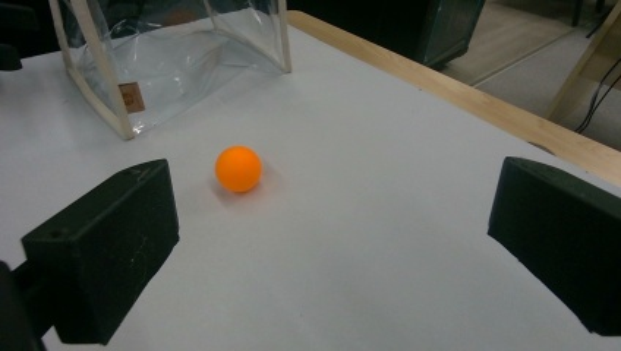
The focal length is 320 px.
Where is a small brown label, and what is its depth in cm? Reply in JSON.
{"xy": [131, 89], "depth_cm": 31.2}
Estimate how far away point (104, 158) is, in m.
0.314
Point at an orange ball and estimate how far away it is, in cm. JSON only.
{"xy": [238, 163], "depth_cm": 26.6}
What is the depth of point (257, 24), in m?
0.569
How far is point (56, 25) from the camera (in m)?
0.402
